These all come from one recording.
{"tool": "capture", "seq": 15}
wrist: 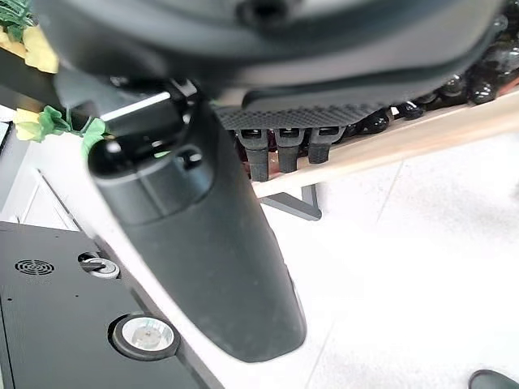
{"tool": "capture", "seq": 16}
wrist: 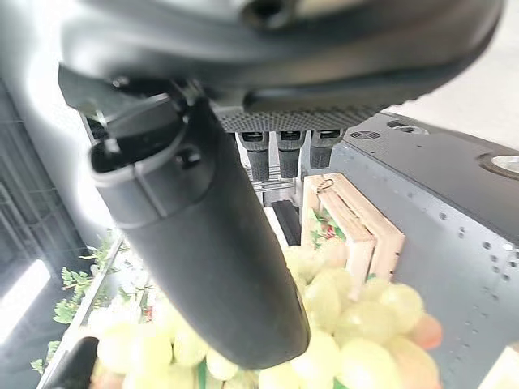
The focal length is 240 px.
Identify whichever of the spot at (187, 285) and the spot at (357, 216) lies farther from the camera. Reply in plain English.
It's the spot at (357, 216).
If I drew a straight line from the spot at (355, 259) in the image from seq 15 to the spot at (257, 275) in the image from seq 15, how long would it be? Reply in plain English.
About 50.5 centimeters apart.
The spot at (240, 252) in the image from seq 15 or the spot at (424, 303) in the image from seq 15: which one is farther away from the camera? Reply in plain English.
I think the spot at (424, 303) in the image from seq 15.
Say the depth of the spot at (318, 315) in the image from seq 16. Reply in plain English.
10.4 centimeters, roughly.
